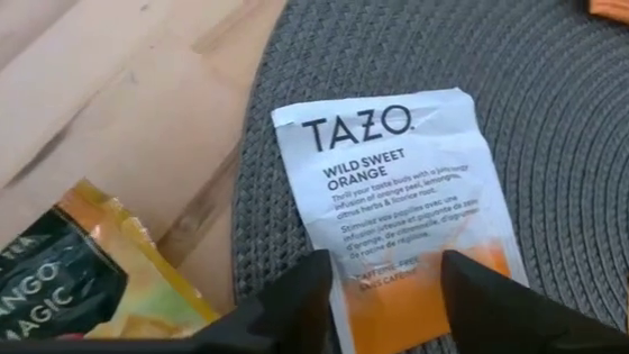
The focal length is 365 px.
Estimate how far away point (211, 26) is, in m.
0.105
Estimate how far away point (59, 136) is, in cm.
9.3
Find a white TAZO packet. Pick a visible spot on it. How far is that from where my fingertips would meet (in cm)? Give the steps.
Where the fingertips would meet: at (387, 269), depth ≈ 11.0 cm
White TAZO packet: at (395, 181), depth ≈ 10.6 cm
Ahead = object depth − fingertip depth = 10.6 − 11.0 = -0.4 cm
Right of the fingertips ≈ 0.2 cm
Down from the fingertips ≈ -2.6 cm
Total distance = √(ahead² + right² + down²) = √((-0.4)² + 0.2² + (-2.6)²) = 2.6 cm
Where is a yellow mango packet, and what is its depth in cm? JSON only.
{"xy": [93, 282], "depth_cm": 8.3}
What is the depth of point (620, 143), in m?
0.132
